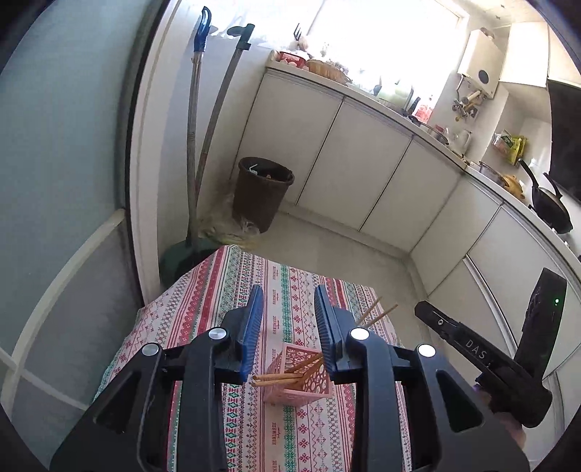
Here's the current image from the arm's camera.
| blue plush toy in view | no |
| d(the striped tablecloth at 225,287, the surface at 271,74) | 0.974 m |
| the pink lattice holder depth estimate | 0.288 m |
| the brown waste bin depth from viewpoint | 0.921 m |
